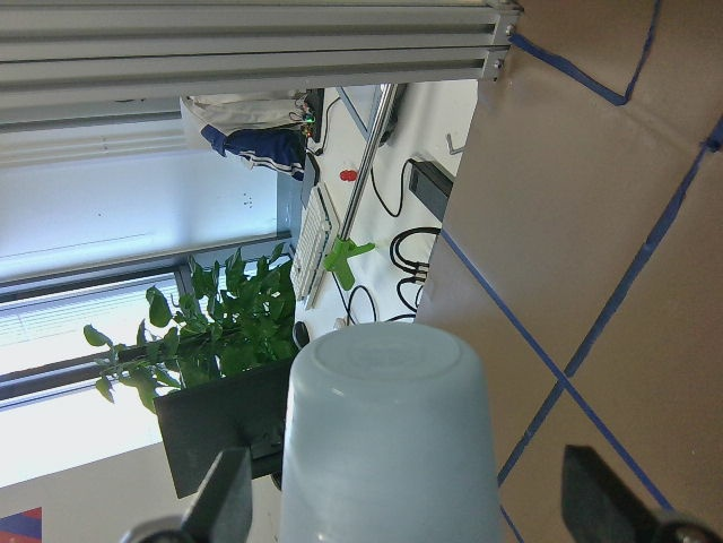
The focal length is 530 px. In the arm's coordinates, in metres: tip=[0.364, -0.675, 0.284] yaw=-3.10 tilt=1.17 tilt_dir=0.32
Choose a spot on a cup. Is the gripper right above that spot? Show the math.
Cup: pixel (390, 430)
Where the gripper would land: (402, 460)
Offset right in the picture ≈ 0.014 m, after correcting for the viewing angle (in raw pixels, the point is left of the landing spot)
Offset up in the picture ≈ 0.024 m
Picture right, in the arm's axes = (cos(yaw), sin(yaw)) = (cos(-3.10), sin(-3.10)) = (-0.999, -0.042)
Picture up, in the arm's axes = (-sin(yaw), cos(yaw)) = (0.042, -0.999)
Move = offset right × picture right + offset up × picture up = 0.014 × (-0.999, -0.042) + 0.024 × (0.042, -0.999) = (-0.013, -0.025) m
New position = tip + move = (0.364, -0.675) + (-0.013, -0.025) = (0.351, -0.700) m
Length of the move = √((-0.013)² + (-0.025)²) = 0.028 m
Lined up (within 0.02 m)? 0.028 ≥ 0.02, so no
